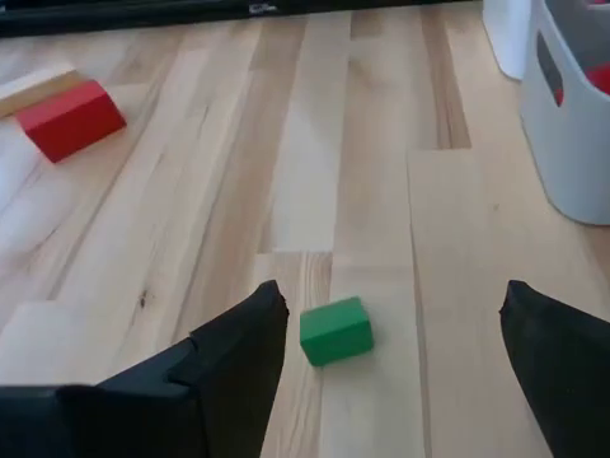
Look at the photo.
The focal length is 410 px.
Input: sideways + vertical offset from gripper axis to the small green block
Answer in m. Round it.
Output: It needs 0.02 m left and 0.04 m down.
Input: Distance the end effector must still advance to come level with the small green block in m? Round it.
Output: Something like 0.06 m.
